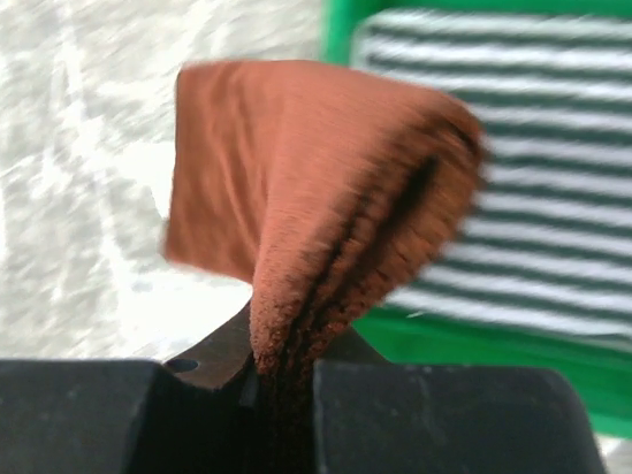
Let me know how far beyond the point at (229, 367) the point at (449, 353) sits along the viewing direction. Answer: roughly 189 millimetres
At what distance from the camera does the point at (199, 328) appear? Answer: roughly 348 millimetres
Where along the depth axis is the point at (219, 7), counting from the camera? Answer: roughly 304 millimetres
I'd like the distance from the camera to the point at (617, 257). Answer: roughly 247 millimetres
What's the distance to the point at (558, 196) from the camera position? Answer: roughly 250 millimetres
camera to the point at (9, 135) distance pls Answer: roughly 363 millimetres
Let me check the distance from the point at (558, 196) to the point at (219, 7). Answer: roughly 248 millimetres
